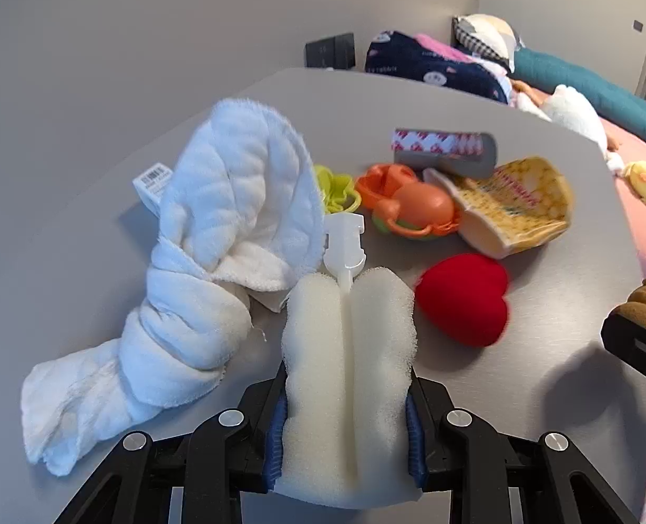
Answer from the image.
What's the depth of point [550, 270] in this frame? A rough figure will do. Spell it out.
Sixteen centimetres
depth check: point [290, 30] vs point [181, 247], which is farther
Point [290, 30]
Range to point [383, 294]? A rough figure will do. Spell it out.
Eleven centimetres
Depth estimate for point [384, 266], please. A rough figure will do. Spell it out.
Seventeen centimetres
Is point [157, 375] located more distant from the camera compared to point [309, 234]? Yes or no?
No
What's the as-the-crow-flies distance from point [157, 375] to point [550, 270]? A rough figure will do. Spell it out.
Twenty-one centimetres
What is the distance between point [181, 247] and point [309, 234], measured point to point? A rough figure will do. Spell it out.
Six centimetres
